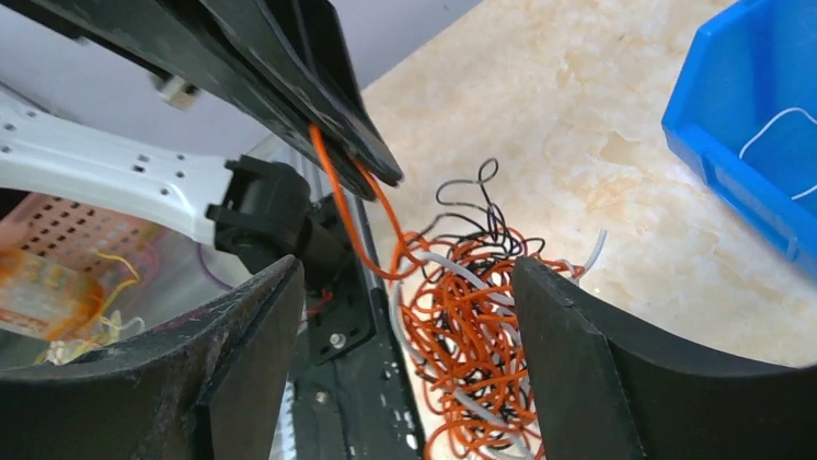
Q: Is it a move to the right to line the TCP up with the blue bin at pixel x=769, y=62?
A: Yes.
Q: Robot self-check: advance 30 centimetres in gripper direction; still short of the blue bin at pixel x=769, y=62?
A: No.
